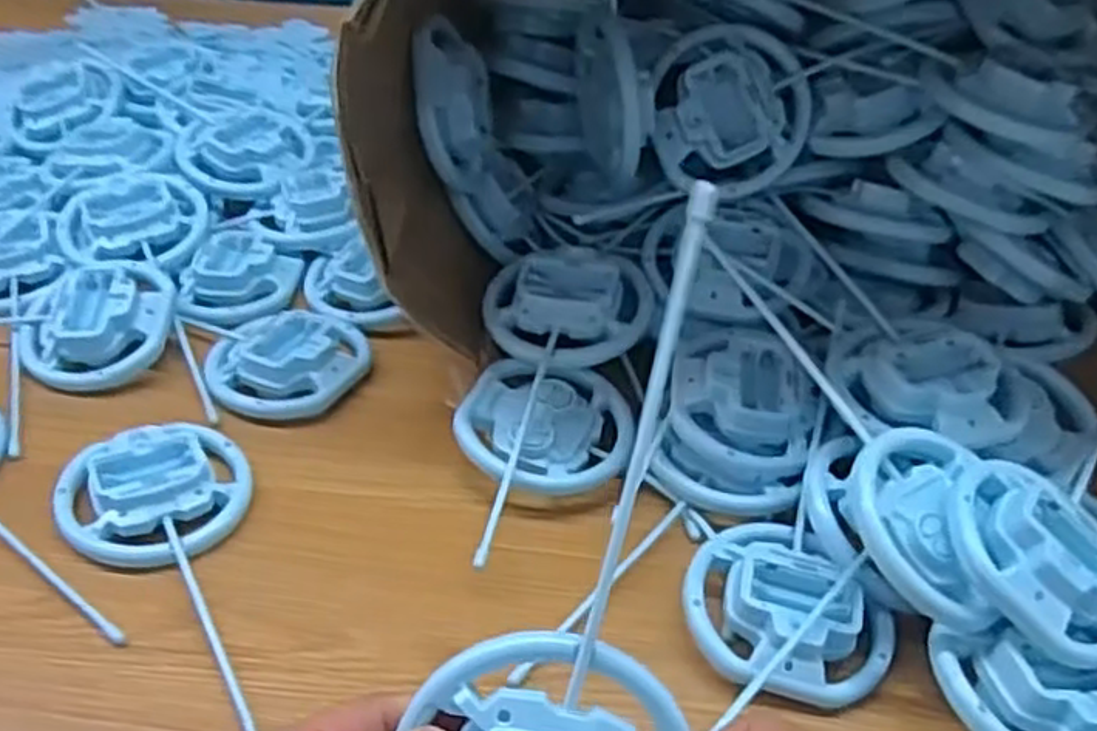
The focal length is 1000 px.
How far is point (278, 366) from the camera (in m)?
0.639
